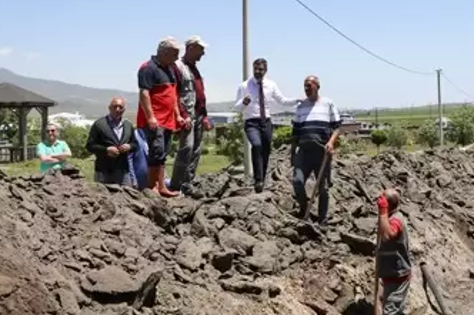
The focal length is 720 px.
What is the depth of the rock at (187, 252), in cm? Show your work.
Endpoints: (190, 237), (190, 271)
Real span: about 33.0 cm
Apparent span = 271 - 237 = 34 px
Depth = focal length * real span / apparent span = 720 * 33.0 / 34 = 698.8 cm
